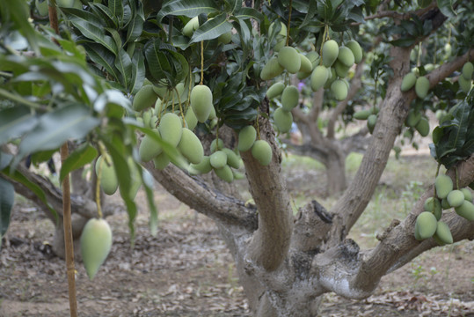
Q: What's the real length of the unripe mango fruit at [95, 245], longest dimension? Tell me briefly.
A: Maybe 0.11 m.
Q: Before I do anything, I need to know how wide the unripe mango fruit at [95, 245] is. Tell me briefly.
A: 0.06 m or so.
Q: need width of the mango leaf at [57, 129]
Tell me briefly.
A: 0.05 m, roughly.
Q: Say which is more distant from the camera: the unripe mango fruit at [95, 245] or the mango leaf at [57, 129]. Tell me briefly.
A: The unripe mango fruit, I'd say.
